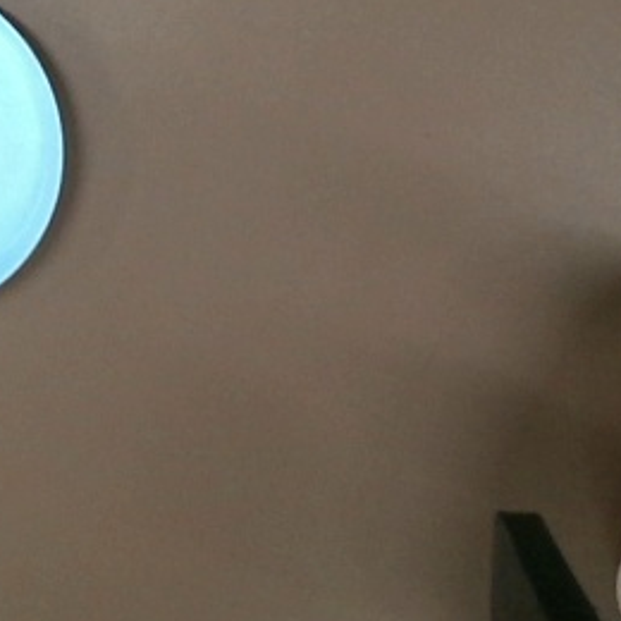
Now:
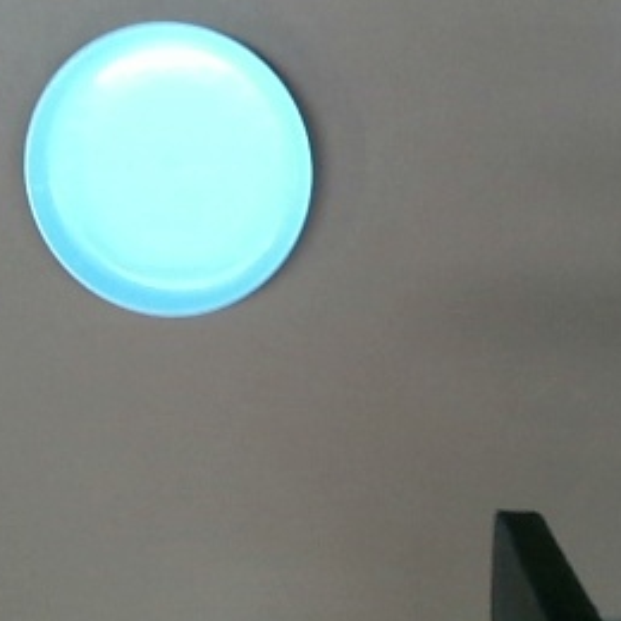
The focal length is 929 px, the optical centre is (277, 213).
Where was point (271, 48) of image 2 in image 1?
[60, 51]
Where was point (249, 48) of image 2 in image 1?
[30, 43]
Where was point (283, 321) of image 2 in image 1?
out of view
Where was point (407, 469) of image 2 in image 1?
[54, 553]
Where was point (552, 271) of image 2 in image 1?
[279, 399]
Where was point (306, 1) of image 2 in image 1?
[118, 15]
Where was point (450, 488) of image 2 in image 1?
[93, 588]
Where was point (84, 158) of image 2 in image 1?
out of view
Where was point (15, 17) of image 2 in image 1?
out of view
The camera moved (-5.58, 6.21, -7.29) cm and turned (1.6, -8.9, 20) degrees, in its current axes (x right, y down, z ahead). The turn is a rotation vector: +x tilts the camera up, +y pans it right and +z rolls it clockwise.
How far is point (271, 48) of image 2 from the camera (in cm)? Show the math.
In image 1: (60, 51)
Lens distortion: small
With the camera's turn undone = (60, 51) rotated by (-1.6, 8.9, -20) degrees = (169, 138)
Disparity in x = 169 - 271 = -102 px
Pixels from centre = 169 - 277 = -108 px
Depth = (focal length * move right - pixels from centre * move ahead) / disparity = (929 * (-5.58) - (-108) * (-7.29)) / (-102) = (-5183.82 - 787.32) / (-102) = -5971.14 / (-102) = 58.5 cm
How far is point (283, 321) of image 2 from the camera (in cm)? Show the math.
In image 1: out of view, so can't triangulate
Depth by eye ~ 61.1 cm
